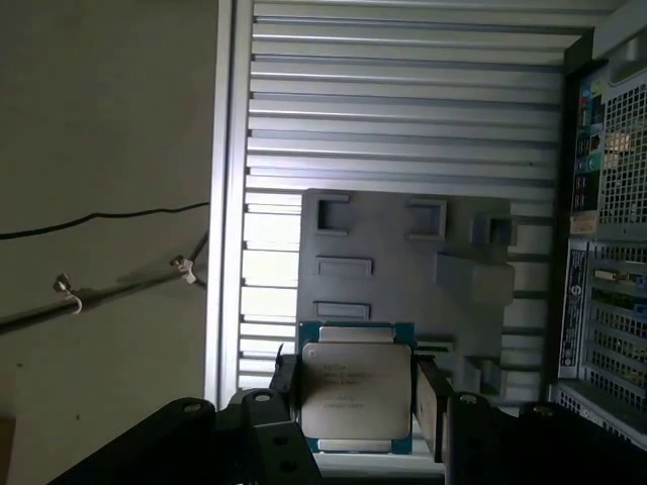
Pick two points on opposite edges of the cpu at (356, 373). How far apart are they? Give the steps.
Physical size ≈ 5.0 cm
Opposite edges: (355, 451), (357, 325)
Size in pixels = √((357 - 355)² + (451 - 325)²) = 126 px
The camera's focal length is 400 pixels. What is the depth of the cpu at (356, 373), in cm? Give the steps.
Distance = focal length · physical size / size in pixels = 400 · 5.0 / 126 = 15.9 cm
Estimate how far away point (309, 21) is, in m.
0.416
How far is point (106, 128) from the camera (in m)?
1.240
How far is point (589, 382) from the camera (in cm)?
38.4
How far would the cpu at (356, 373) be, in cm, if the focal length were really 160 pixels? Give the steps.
Distance = focal length · physical size / size in pixels = 160 · 5.0 / 126 = 6.3 cm
